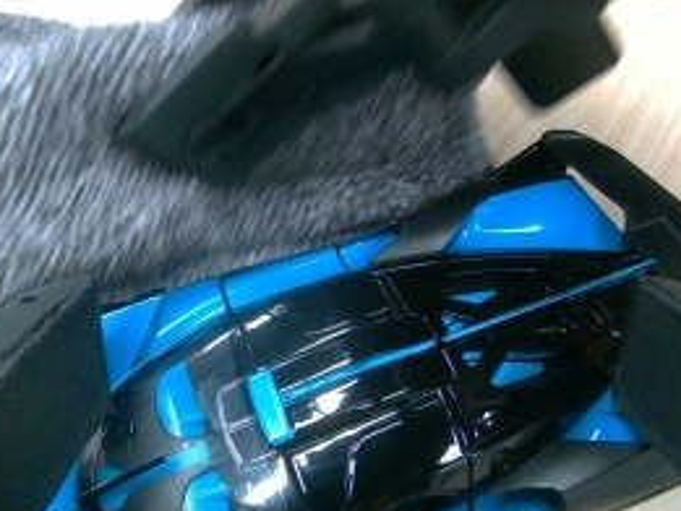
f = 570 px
Check whether the distance from the camera to the blue toy car located at (340, 394) exceeds 10 centimeters.
A: No
B: Yes
Answer:
A
distance camera pixel (418, 272)
A: 21.3 centimeters
B: 10.2 centimeters
Answer:
B
What distance is pixel (473, 481) from the camera at?
A: 4.2 centimeters
B: 8.7 centimeters
Answer:
B
From this vantage point, how far off is pixel (463, 314)?
A: 5.7 centimeters
B: 9.7 centimeters
Answer:
B
What's the distance between pixel (559, 178) and the blue toy car located at (340, 394)?
A: 6.6 centimeters
B: 3.5 centimeters
Answer:
A
Next, the distance between pixel (473, 481) and pixel (463, 314).
A: 2.7 centimeters
B: 0.6 centimeters
C: 1.2 centimeters
Answer:
A
